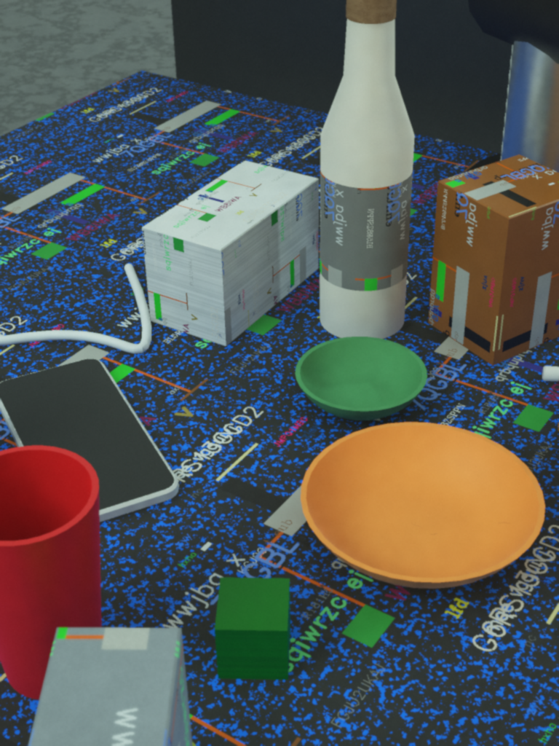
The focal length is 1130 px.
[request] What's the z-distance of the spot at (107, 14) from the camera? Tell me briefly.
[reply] Roughly 167.5 inches from the viewpoint.
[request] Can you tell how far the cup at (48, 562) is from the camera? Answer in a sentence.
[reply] Its depth is about 18.5 inches.
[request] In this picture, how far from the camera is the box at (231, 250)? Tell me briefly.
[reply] Estimated at 29.2 inches.
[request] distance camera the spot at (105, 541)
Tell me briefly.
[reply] 24.3 inches from the camera.
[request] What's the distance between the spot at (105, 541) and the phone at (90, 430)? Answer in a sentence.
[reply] It comes to 3.6 inches.
